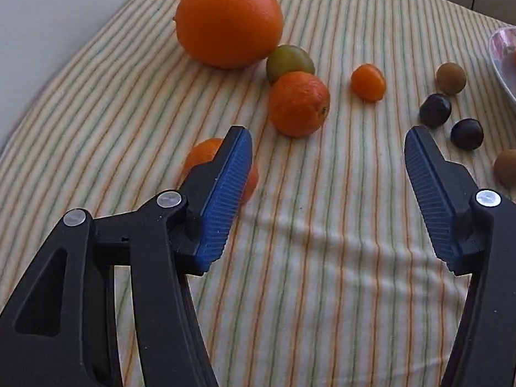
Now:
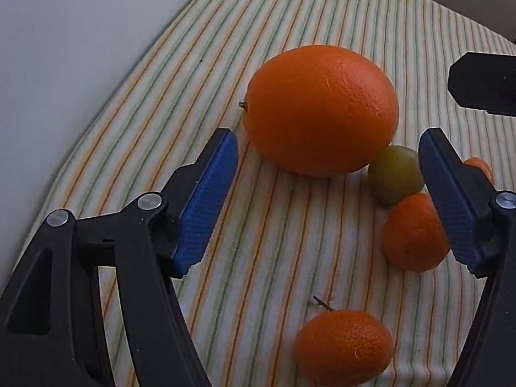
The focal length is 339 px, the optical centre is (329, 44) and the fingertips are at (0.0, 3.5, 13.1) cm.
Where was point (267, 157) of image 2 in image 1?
[193, 58]
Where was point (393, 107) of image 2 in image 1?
[278, 17]
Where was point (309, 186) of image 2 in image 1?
[224, 75]
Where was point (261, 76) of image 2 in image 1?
[185, 1]
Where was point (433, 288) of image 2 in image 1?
[319, 157]
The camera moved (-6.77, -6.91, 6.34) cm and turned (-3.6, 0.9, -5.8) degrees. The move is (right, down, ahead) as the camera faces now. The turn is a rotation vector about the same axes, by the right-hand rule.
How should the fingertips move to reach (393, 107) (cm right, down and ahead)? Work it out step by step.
Same point in image 1: (278, 17)
Lens distortion: small
Without the rotation = (278, 17) rotated by (3.6, -0.9, 5.8) degrees = (276, -10)
Parallax in x = 276 - 393 = -117 px
Pixels from centre = 276 - 329 = -53 px
Depth = (focal length * move right - pixels from centre * move ahead) / parallax = (339 * (-6.77) - (-53) * 6.34) / (-117) = (-2295.03 - (-336.02)) / (-117) = -1959.01 / (-117) = 16.7 cm
Right of the camera = (x - centre x) * depth / focal length = (393 - 329) * 16.7 / 339 = 3.2 cm
Down from the camera = (y - centre y) * depth / focal length = (107 - 44) * 16.7 / 339 = 3.1 cm
From the fingertips = (right, down, depth) - fingertips = (3.2, 3.1, 16.7) - (0.0, 3.5, 13.1) = (3.2, -0.4, 3.6) cm
If I closed now, would that point be between the fingertips? no
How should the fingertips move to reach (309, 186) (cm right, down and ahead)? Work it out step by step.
Same point in image 1: (224, 75)
Lens distortion: small
Without the rotation = (224, 75) rotated by (3.6, -0.9, 5.8) degrees = (217, 43)
Parallax in y = 43 - 186 = -143 px
Pixels from centre = 43 - 44 = -1 px
Depth = (focal length * move down - pixels from centre * move ahead) / parallax = (339 * (-6.91) - (-1) * 6.34) / (-143) = (-2342.49 - (-6.34)) / (-143) = -2336.15 / (-143) = 16.3 cm
Right of the camera ~ -1.0 cm
Down from the camera ~ 7.3 cm
From the fingertips = (right, down, depth) - fingertips = (-1.0, 7.3, 16.3) - (0.0, 3.5, 13.1) = (-1.0, 3.8, 3.2) cm
If I closed now, would that point be between the fingertips? no
